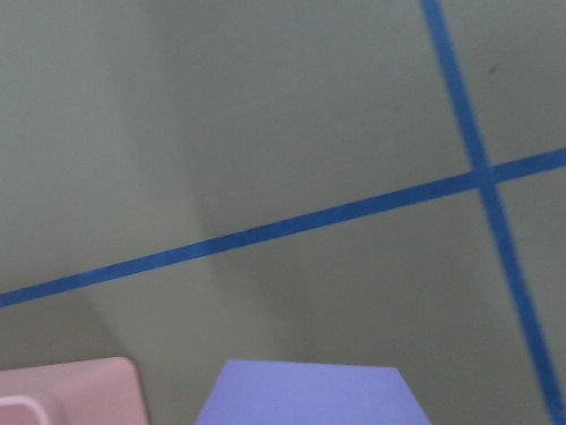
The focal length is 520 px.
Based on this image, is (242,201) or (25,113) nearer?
(242,201)

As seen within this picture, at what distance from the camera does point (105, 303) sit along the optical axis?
1.185 feet

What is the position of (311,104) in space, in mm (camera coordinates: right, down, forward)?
(18, -66, 320)

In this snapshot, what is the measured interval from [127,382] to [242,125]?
184 millimetres

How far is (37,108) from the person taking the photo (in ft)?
1.212

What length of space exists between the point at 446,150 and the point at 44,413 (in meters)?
0.256

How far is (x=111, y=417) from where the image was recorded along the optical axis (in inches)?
12.38

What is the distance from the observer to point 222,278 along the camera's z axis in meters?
0.339

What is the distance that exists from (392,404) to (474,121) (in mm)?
205

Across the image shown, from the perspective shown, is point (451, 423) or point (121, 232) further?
point (121, 232)

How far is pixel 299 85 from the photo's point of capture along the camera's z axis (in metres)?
0.321

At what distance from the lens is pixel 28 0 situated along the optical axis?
36.8 centimetres

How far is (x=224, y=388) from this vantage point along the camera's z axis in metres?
0.141

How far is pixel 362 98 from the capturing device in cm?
31.2

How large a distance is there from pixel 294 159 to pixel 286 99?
3.8 centimetres

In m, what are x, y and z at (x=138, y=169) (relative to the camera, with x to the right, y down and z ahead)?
(-0.098, -0.029, 0.351)

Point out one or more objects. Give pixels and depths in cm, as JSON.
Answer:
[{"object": "purple block", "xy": [314, 417], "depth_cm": 12.7}]

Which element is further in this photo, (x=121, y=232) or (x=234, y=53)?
(x=121, y=232)
